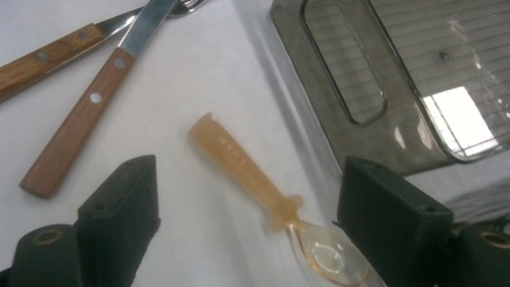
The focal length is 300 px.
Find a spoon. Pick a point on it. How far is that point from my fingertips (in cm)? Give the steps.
Where the fingertips would meet: at (244, 171), depth ≈ 11.2 cm
Spoon: at (336, 260), depth ≈ 17.8 cm
Forward = object depth - fingertip depth = 17.8 - 11.2 = 6.6 cm
Right of the fingertips ≈ 6.1 cm
Down from the fingertips ≈ 5.8 cm
Total distance = √(forward² + right² + down²) = √(6.6² + 6.1² + 5.8²) = 10.7 cm
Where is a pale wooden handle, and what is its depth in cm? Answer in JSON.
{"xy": [42, 180], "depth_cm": 15.4}
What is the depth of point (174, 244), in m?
0.167
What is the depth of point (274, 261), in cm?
17.3
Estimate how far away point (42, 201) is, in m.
0.162
